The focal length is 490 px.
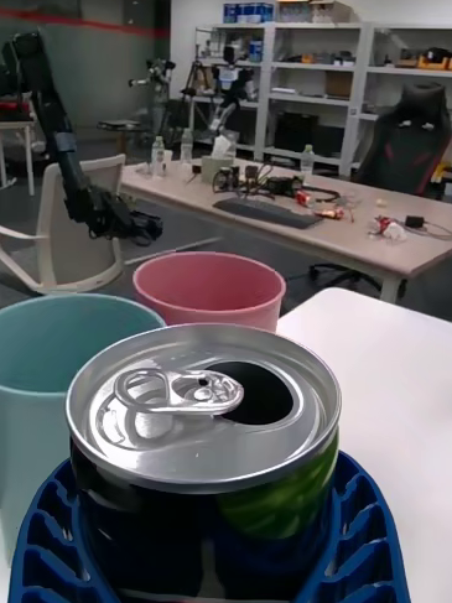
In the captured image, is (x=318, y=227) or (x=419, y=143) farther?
(x=419, y=143)

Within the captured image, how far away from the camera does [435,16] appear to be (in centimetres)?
596.3

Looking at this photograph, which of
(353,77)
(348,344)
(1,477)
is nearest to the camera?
(1,477)

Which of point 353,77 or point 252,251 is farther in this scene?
point 353,77

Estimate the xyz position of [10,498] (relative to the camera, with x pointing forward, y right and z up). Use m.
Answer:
(0.384, -0.172, -0.157)

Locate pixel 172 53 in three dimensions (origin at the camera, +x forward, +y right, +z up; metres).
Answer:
(8.018, -0.892, 4.147)

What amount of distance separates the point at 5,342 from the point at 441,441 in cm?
55.3

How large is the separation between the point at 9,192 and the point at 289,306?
12.007ft

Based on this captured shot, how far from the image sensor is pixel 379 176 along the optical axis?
3073 mm

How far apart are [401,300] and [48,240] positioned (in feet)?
7.632

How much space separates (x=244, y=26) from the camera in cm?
706.5

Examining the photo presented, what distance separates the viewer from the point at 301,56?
22.764 feet

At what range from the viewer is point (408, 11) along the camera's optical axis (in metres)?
6.104

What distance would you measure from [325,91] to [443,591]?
7.323 meters

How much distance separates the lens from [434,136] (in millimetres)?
2900

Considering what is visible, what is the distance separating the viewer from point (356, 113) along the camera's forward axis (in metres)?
6.604

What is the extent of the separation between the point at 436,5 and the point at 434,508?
23.035ft

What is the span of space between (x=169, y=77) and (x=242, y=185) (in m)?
6.414

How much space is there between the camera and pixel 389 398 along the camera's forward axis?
0.735 metres

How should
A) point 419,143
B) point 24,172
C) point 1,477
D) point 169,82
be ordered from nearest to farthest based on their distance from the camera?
point 1,477 < point 419,143 < point 24,172 < point 169,82

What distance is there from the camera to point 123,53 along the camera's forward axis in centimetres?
759.0

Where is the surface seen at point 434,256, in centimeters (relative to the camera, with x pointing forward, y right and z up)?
(163.0, 69.1, 14.9)

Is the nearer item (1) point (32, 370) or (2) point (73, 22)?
(1) point (32, 370)
